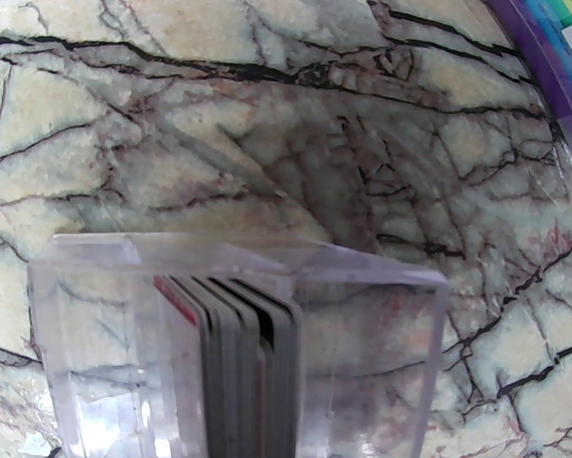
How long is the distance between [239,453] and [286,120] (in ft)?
0.35

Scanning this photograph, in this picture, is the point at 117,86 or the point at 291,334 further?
the point at 117,86

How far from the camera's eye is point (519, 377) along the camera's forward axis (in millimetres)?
154

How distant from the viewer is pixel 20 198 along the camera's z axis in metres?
0.13

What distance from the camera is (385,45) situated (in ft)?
0.45

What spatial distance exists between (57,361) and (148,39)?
0.425 ft

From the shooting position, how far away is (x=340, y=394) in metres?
0.15

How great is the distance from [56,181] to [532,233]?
193 mm

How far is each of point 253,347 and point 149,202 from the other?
81 mm

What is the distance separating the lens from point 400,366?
14.7 cm

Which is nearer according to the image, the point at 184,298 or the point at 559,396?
the point at 184,298

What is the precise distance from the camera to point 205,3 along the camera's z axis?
0.428 ft

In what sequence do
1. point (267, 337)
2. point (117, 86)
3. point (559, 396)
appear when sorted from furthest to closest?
1. point (559, 396)
2. point (117, 86)
3. point (267, 337)

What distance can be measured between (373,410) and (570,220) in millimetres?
125

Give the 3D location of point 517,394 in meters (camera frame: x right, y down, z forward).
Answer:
(0.112, 0.076, 0.155)

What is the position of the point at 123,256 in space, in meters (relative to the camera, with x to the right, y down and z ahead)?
(-0.055, 0.009, 0.129)

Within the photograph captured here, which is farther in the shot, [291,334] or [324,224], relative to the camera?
[324,224]

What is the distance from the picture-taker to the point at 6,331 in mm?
132

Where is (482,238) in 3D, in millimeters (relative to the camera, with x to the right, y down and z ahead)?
(78, 3, 146)

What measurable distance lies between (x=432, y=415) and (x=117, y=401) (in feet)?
0.43

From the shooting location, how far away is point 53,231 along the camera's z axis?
0.432 feet

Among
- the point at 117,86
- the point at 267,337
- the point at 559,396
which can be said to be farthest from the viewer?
the point at 559,396

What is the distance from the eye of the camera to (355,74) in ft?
0.45
